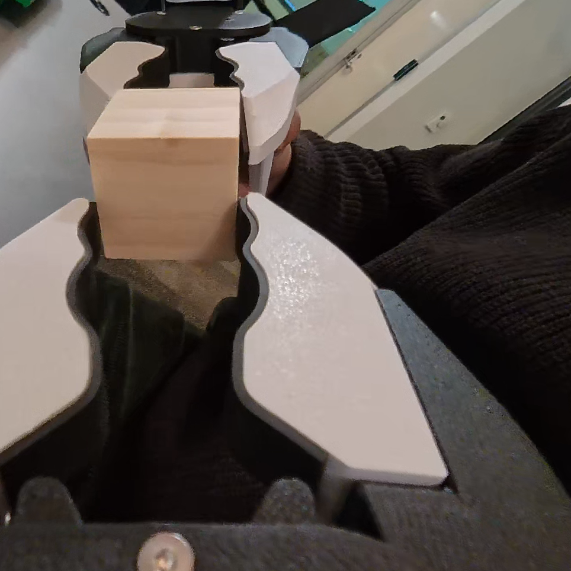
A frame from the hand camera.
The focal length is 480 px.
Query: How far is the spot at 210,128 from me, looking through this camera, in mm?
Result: Estimated at 115 millimeters.
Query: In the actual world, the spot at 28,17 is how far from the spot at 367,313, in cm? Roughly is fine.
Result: Around 42 centimeters, point to point.
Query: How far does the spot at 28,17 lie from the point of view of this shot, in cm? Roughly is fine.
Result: Around 35 centimeters.
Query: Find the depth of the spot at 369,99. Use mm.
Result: About 3330 millimeters from the camera.
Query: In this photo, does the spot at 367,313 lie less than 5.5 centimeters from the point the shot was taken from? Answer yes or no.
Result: no
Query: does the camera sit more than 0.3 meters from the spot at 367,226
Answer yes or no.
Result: yes
